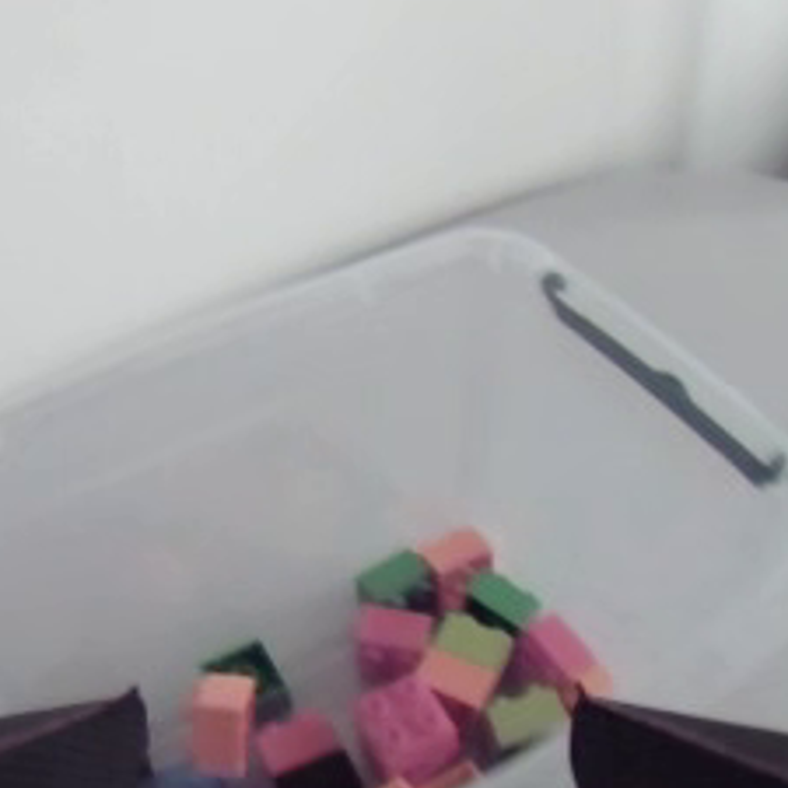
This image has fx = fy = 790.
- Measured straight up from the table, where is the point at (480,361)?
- 12.3 cm
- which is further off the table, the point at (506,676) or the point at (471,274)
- the point at (471,274)
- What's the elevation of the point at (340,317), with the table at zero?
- 16.4 cm
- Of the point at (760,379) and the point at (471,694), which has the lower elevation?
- the point at (760,379)
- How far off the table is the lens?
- 33.2 cm
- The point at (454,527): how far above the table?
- 3.1 cm
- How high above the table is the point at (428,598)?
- 2.6 cm
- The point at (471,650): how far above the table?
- 3.3 cm
